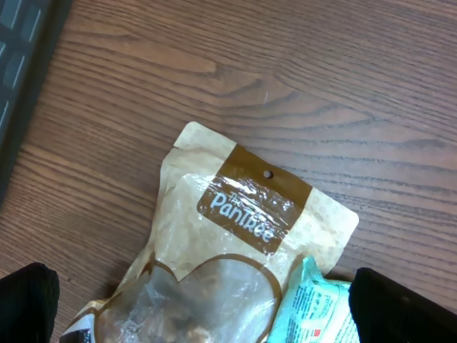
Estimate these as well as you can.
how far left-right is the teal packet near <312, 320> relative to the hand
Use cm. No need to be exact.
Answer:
For the teal packet near <312, 320>: 8 centimeters right.
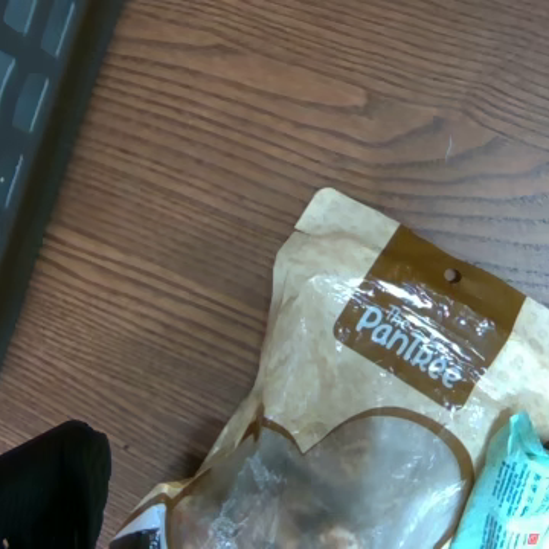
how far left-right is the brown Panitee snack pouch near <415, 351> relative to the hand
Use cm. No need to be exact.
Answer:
For the brown Panitee snack pouch near <415, 351>: 4 centimeters right.
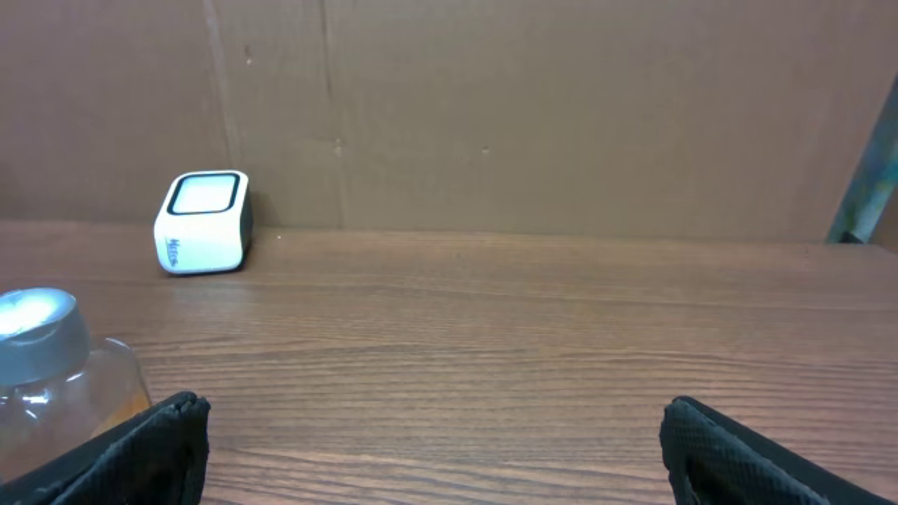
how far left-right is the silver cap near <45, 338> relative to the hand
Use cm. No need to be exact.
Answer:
For the silver cap near <45, 338>: 15 centimeters left.
